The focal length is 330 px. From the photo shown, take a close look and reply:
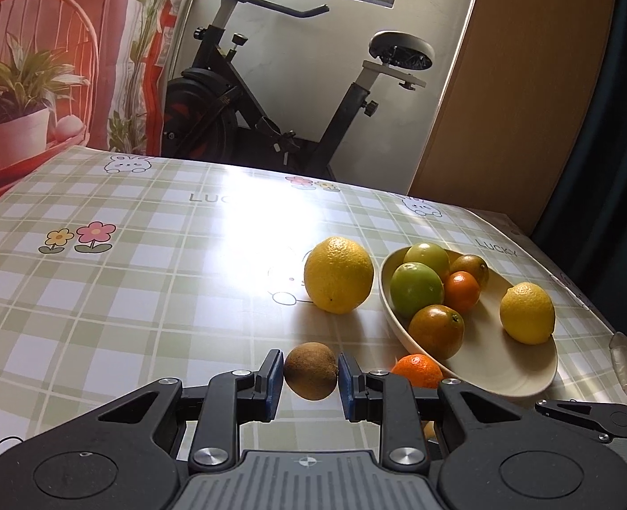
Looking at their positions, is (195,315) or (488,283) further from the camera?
(488,283)

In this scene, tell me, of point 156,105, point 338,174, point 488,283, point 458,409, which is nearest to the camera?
point 458,409

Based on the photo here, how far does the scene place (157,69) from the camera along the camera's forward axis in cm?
88.8

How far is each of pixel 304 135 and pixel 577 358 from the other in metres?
1.264

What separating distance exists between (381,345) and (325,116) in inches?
47.85

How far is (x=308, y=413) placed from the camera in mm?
180

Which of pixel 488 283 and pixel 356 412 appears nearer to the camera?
pixel 356 412

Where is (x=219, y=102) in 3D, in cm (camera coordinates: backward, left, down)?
(-101.7, 31.4, -52.2)

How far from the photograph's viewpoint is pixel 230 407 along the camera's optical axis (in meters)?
0.078

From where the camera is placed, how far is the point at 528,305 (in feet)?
0.833

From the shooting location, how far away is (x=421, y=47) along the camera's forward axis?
735 millimetres

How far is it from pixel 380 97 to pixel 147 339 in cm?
129.0

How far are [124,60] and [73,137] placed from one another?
285mm

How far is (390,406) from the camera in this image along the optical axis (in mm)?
80

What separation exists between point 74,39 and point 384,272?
2.263 ft

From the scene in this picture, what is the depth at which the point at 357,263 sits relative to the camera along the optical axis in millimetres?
234

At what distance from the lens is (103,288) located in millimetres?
215

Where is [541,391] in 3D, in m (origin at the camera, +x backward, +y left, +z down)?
(-0.194, -0.175, 0.100)

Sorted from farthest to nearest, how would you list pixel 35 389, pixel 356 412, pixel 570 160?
pixel 570 160 > pixel 35 389 > pixel 356 412

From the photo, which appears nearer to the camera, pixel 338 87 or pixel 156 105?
pixel 156 105

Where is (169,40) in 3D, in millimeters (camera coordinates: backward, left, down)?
(-866, 468, -722)

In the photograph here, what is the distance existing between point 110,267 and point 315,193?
0.289 metres

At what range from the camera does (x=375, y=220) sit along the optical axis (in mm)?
424
